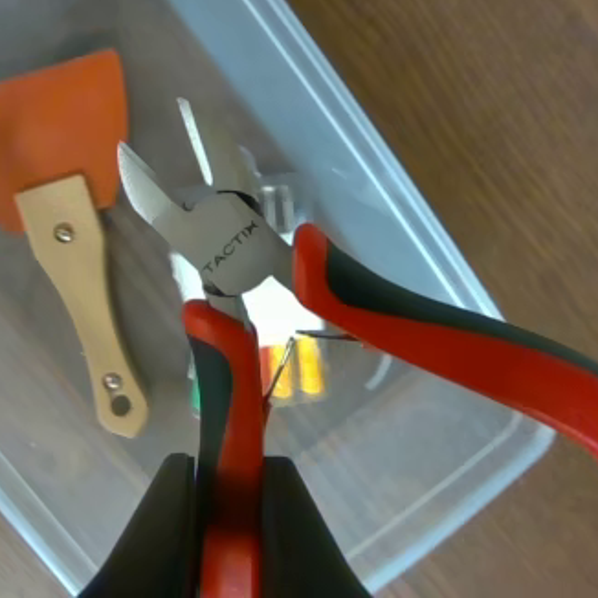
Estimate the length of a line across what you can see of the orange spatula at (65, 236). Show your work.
Actual size ~ 18.1 cm
Opposite edges: (16, 77), (126, 434)
Size in pixels = sqrt((126 - 16)**2 + (434 - 77)**2) = 374 px
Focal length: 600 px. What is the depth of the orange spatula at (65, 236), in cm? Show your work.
Distance = focal length * actual size / size in pixels = 600 * 18.1 / 374 = 29.0 cm
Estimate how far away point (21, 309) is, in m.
0.305
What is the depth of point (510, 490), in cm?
32.6
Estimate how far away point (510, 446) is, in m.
0.225
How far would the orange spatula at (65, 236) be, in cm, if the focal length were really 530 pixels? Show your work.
Distance = focal length * actual size / size in pixels = 530 * 18.1 / 374 = 25.6 cm
